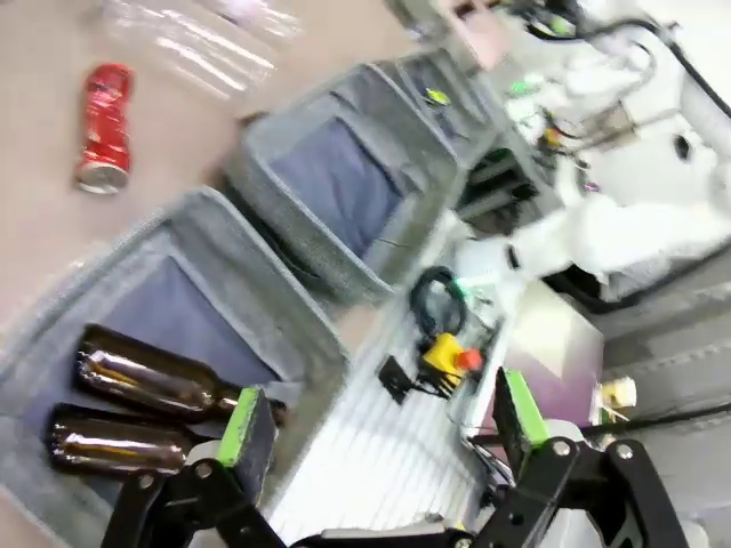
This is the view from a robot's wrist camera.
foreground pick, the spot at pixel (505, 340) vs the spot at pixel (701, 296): The spot at pixel (505, 340)
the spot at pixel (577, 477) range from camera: 0.09 metres
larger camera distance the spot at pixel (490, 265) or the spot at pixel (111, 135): The spot at pixel (490, 265)
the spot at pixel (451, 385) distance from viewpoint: 0.77 metres
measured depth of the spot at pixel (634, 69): 1.30 metres
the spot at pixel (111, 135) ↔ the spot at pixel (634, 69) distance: 1.83 metres
